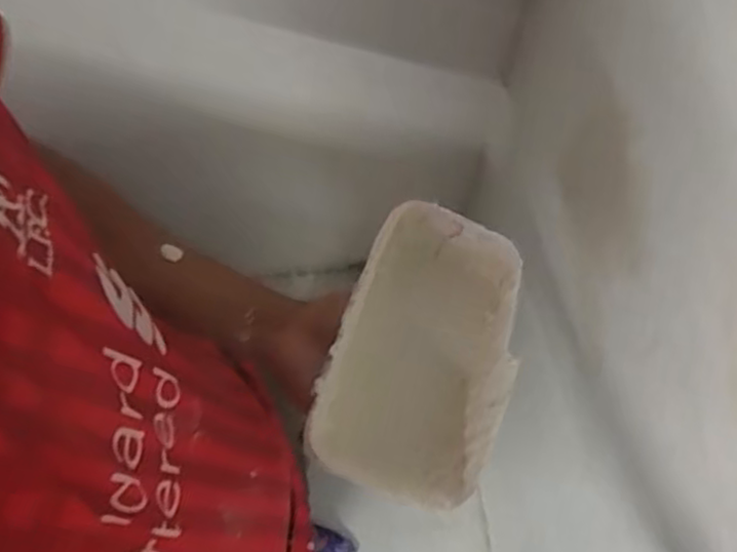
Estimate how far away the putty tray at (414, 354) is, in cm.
46.9
